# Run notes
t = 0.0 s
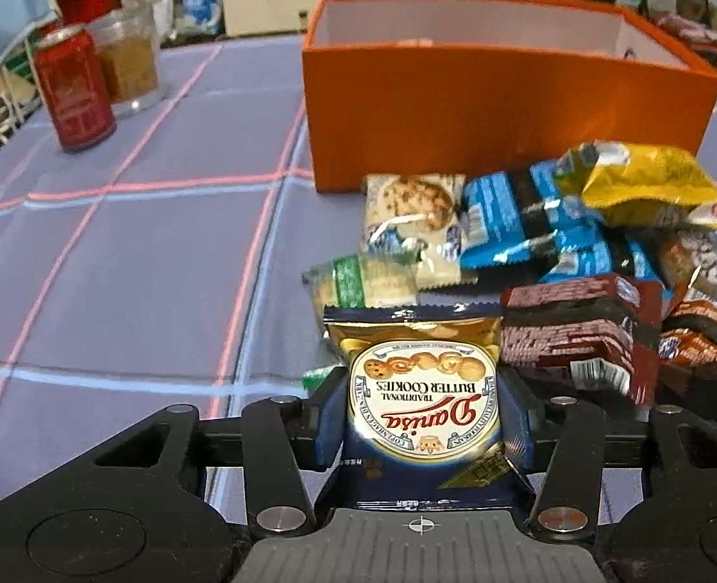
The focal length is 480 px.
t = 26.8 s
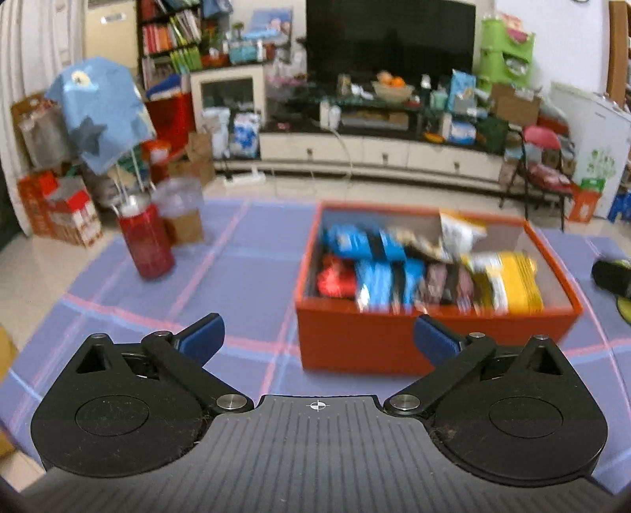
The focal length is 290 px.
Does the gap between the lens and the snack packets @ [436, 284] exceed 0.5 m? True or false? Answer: False.
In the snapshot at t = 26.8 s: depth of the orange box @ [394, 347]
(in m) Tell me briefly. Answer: It's 0.237 m away.
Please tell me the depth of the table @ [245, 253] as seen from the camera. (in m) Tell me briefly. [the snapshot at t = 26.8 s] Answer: Its depth is about 0.438 m.
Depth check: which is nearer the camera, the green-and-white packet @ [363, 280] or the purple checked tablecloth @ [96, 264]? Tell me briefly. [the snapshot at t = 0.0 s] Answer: I'd say the green-and-white packet.
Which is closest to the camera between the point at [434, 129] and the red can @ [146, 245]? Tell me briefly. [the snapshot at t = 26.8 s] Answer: The red can @ [146, 245] is nearer the lens.
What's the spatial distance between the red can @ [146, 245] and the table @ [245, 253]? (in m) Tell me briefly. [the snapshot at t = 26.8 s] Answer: About 0.151 m, straight-line.
